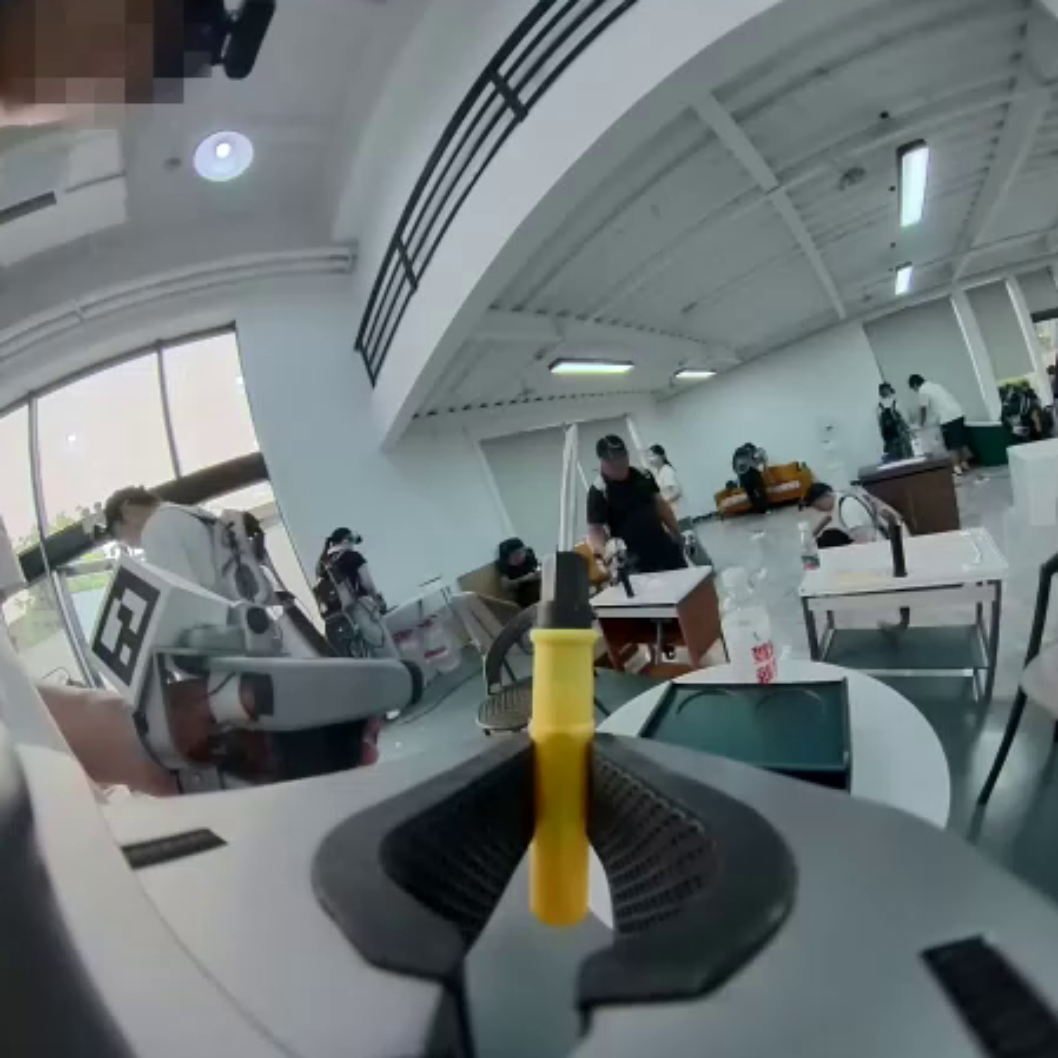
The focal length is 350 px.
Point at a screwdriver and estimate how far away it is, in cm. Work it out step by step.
Location: (559, 719)
Edge pixels: (533, 739), (590, 740)
Span in pixels = √((590 - 533)² + (740 - 739)²) = 57 px
Real span ≈ 1.7 cm
Distance from the camera = focal length × real span / span in pixels = 350 × 1.7 / 57 = 10.4 cm
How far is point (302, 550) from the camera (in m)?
2.949
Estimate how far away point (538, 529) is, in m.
4.667
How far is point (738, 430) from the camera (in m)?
5.516
